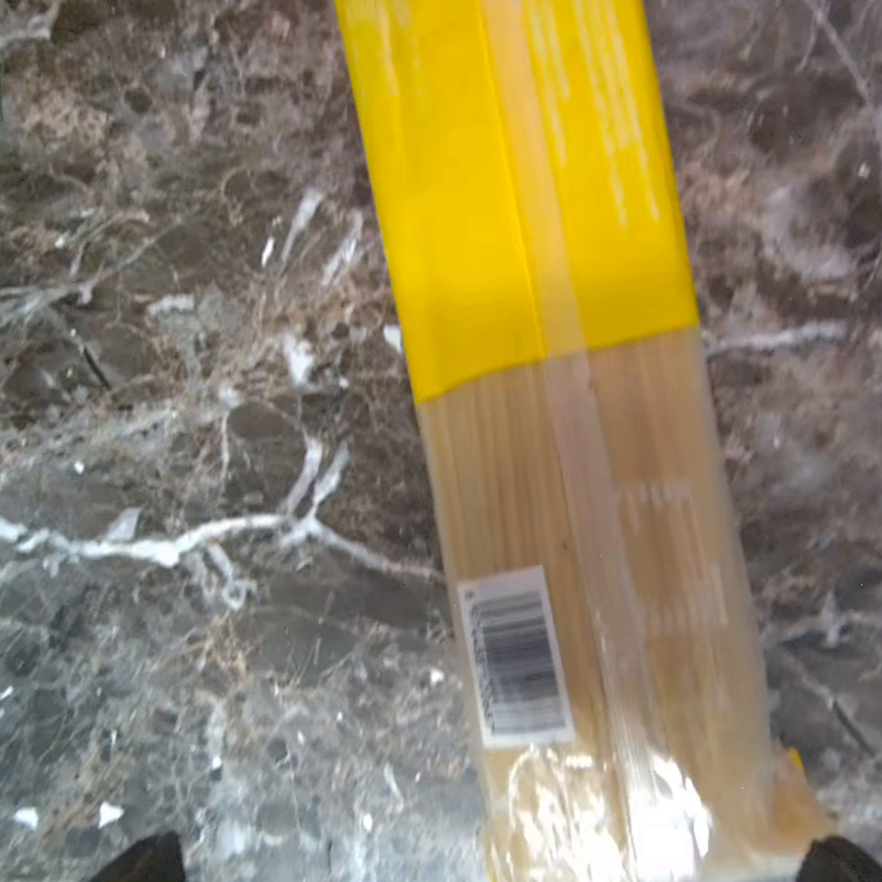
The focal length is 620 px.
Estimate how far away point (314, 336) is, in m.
0.19
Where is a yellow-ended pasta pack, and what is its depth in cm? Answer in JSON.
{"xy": [548, 378], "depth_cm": 15.3}
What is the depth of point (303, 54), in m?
0.20
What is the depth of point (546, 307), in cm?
15.3
